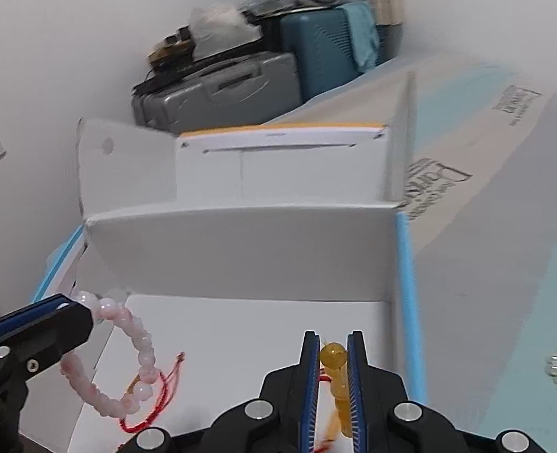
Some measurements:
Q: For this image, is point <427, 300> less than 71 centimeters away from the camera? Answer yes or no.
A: Yes
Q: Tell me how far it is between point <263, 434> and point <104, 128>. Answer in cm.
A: It's about 42.1 centimeters.
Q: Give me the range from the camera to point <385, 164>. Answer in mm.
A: 484 millimeters or so.
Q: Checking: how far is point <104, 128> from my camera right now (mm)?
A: Estimated at 388 millimeters.
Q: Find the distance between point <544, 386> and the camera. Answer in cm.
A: I'd say 22.0 centimeters.
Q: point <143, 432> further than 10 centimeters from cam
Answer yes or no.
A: No
